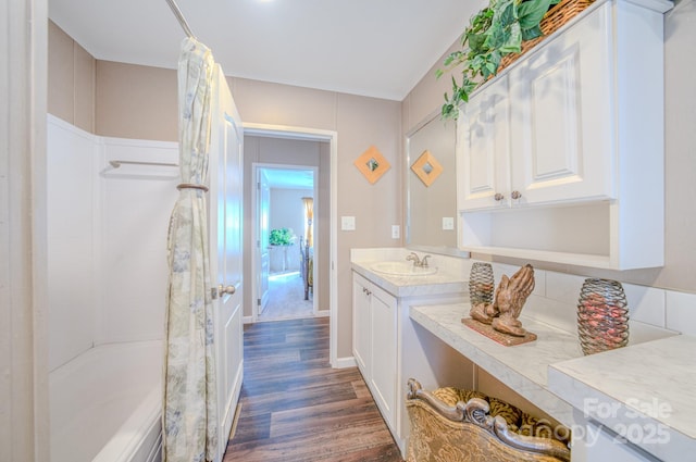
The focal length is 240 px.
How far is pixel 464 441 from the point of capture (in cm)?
66

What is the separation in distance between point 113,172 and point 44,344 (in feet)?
5.68

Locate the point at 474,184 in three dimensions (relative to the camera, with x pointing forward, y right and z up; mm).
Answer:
(1137, 603, 222)

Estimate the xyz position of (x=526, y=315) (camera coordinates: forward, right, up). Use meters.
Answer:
(1.09, 0.81, -0.39)

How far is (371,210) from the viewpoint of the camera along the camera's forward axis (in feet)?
7.25

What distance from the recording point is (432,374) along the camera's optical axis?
1.29m

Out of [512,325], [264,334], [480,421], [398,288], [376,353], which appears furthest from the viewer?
[264,334]

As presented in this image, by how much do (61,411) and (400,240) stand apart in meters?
2.40

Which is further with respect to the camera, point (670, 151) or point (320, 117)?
point (320, 117)

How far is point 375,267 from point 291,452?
1187 millimetres

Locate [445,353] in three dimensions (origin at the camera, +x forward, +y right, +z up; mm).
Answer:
(1330, 542, -684)

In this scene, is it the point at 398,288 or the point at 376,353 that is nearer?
the point at 398,288

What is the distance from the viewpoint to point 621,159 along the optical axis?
25.7 inches

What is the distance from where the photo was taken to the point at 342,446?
1346 mm

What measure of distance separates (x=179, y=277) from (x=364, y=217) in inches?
58.7

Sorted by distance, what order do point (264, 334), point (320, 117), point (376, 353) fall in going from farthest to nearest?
point (264, 334), point (320, 117), point (376, 353)

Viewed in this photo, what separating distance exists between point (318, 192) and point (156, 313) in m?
2.20

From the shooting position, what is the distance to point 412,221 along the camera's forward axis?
6.88ft

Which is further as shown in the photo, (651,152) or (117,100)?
(117,100)

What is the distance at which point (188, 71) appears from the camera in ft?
3.53

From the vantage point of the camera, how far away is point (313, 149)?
3381 millimetres

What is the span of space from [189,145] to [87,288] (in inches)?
56.0

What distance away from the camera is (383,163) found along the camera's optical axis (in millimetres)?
2229
